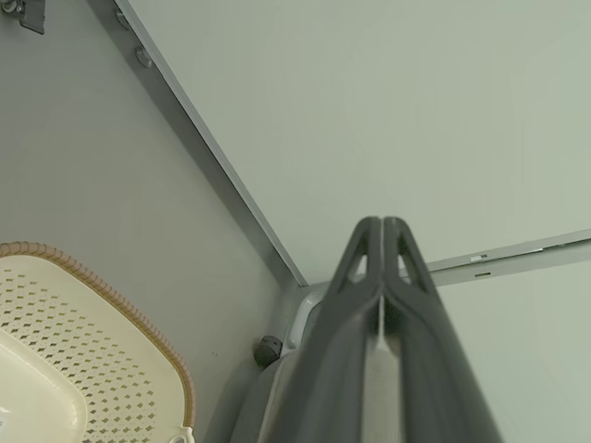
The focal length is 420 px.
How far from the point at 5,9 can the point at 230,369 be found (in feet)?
2.13

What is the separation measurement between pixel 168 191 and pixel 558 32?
2.251 ft

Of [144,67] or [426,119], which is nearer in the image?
[426,119]

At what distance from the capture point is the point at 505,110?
2.104 ft

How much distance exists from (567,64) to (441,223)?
0.36 meters

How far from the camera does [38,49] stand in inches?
24.38

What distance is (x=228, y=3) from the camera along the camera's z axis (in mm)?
639

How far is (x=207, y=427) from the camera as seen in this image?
73.8 centimetres

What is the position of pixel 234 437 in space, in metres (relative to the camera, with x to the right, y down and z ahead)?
(-0.097, 0.354, 0.719)

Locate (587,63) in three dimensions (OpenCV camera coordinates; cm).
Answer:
(44.2, -24.2, 56.3)

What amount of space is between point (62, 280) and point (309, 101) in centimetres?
44.9

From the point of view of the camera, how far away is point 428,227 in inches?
32.58

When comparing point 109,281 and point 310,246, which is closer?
point 109,281

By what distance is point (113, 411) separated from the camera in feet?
1.79

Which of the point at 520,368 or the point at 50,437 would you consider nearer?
the point at 50,437

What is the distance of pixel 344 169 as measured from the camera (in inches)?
30.75

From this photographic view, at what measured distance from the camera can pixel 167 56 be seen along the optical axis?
0.71 meters
